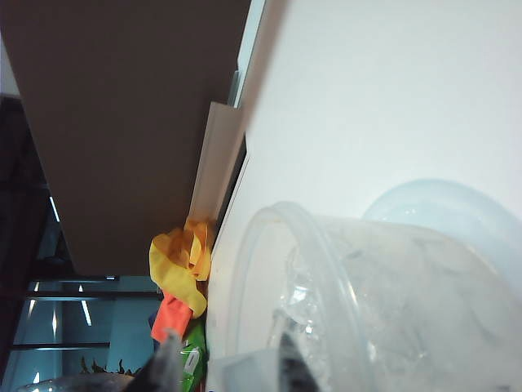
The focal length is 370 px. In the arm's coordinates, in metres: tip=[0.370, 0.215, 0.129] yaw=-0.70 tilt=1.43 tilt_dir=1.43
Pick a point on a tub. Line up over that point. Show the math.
Tub: pixel (342, 286)
Spot straight below the gripper: (411, 347)
Gap right in the picture ≈ 0.011 m, ignoring height (the point only appears left of the landing spot because of the viewpoint)
Gap up in the picture ≈ 0.013 m
Picture right, in the arm's axes = (cos(yaw), sin(yaw)) = (cos(-0.70), sin(-0.70)) = (0.765, -0.644)
Picture up, in the arm's axes = (-sin(yaw), cos(yaw)) = (0.644, 0.765)
Move = gap right · picture right + gap up · picture up = 0.011 · (0.765, -0.644) + 0.013 · (0.644, 0.765) = (0.017, 0.003) m
New position = tip + move = (0.370, 0.215) + (0.017, 0.003) = (0.387, 0.218) m
Distance to move = √(0.017² + 0.003²) = 0.017 m
Lined up before moving (within 0.02 m)? 0.017 < 0.02, so yes
